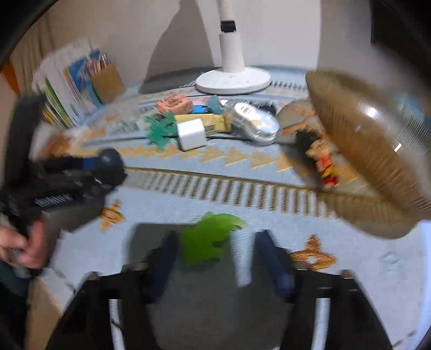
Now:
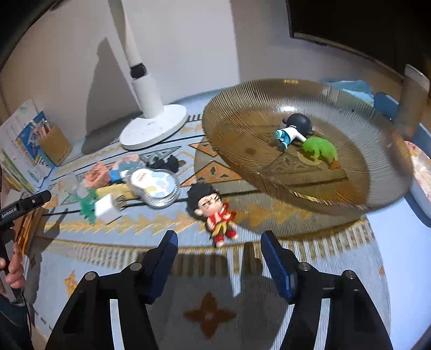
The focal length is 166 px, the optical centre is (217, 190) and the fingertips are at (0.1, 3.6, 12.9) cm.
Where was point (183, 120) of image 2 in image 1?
[269, 81]
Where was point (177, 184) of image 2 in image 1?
[280, 127]
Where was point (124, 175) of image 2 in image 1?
[224, 104]
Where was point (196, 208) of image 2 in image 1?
[308, 149]
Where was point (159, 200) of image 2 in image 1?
[264, 135]
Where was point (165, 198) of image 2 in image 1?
[269, 135]
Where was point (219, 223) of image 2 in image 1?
[329, 166]
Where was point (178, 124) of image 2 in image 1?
[265, 83]
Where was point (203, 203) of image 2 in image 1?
[316, 146]
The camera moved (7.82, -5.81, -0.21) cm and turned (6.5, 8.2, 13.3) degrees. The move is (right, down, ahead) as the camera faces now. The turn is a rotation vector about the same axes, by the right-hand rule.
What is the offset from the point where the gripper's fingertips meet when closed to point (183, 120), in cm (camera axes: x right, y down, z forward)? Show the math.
Same point in image 1: (269, 81)
Lens distortion: too large to triangulate
Depth ≈ 29.6 cm
Right of the camera ≈ -6.5 cm
Down from the camera ≈ -13.6 cm
Offset = (right, down, depth) - fingertips = (-6.5, -13.6, 29.6) - (0.1, 3.6, 12.9) = (-6.6, -17.2, 16.7) cm
Between the fingers? no
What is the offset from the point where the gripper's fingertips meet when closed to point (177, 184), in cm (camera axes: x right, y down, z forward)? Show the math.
Same point in image 1: (280, 127)
Lens distortion: too large to triangulate
Depth ≈ 19.8 cm
Right of the camera ≈ -4.9 cm
Down from the camera ≈ -0.8 cm
Offset = (right, down, depth) - fingertips = (-4.9, -0.8, 19.8) - (0.1, 3.6, 12.9) = (-5.0, -4.4, 6.9) cm
Between the fingers? no
